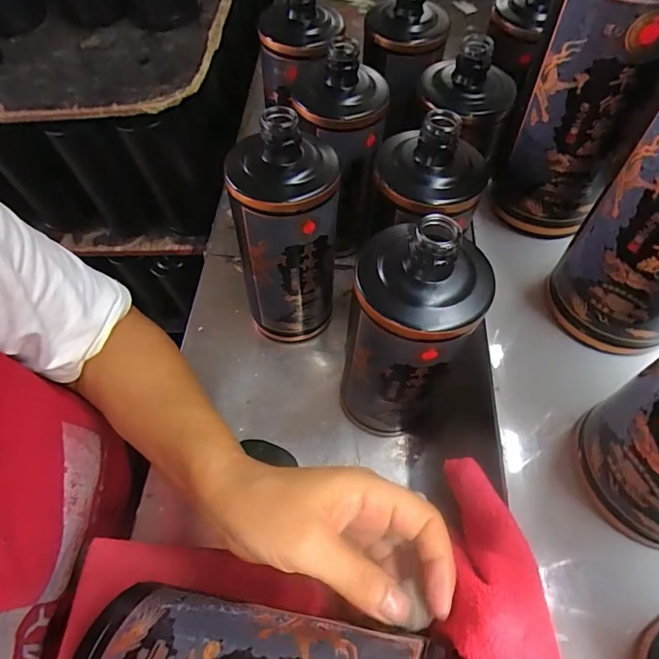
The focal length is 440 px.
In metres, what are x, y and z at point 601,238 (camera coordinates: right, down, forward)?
(0.147, -0.050, 0.236)

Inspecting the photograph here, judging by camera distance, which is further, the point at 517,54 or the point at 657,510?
the point at 517,54

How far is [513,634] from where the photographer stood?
0.18 metres

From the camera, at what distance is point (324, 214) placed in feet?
1.01

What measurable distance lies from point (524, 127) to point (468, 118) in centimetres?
6.7

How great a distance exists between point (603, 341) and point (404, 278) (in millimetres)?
135

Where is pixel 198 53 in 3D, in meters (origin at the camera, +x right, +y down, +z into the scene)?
(-0.144, -0.302, 0.478)

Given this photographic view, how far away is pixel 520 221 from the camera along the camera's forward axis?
327mm

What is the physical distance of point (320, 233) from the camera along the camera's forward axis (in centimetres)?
31.8

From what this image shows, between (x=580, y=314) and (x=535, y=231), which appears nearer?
(x=580, y=314)

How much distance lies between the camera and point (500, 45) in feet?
1.37

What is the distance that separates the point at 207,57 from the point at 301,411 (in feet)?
1.27

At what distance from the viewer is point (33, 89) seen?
0.47 metres

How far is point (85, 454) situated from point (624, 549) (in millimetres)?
336

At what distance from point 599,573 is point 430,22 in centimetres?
44.6

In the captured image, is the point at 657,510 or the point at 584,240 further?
the point at 584,240

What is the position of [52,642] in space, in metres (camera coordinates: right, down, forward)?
(-0.201, 0.227, 0.316)

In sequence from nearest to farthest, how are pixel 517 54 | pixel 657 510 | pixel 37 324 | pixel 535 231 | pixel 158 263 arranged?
pixel 657 510 → pixel 37 324 → pixel 535 231 → pixel 517 54 → pixel 158 263

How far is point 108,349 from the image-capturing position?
31.8 centimetres

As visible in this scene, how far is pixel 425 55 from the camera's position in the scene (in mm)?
395

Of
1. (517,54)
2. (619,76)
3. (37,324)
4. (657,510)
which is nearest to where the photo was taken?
(657,510)

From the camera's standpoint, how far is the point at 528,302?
0.995ft

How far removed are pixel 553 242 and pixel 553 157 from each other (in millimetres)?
72
